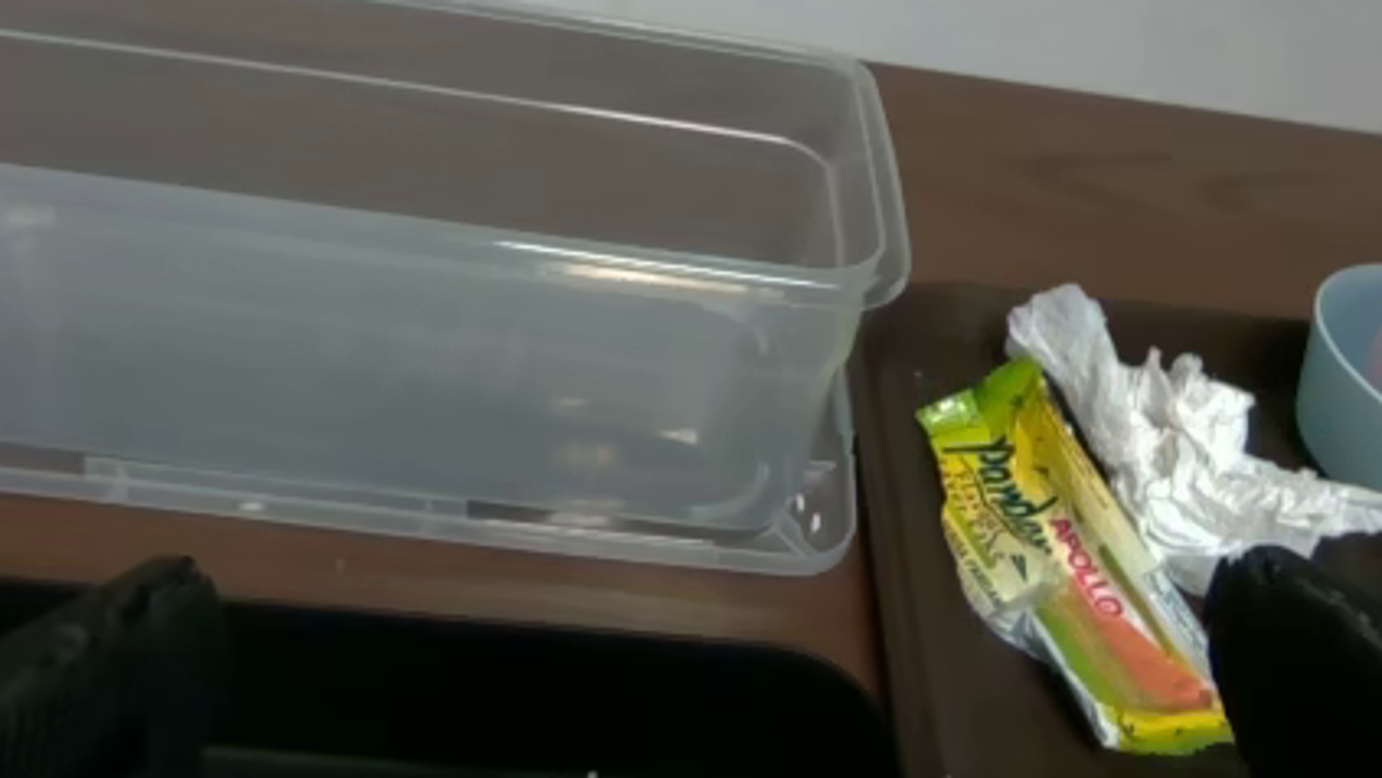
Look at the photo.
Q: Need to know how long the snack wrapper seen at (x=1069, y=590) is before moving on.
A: roughly 12.2 cm
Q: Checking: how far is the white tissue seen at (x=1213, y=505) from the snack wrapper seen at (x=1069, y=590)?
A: roughly 5.6 cm
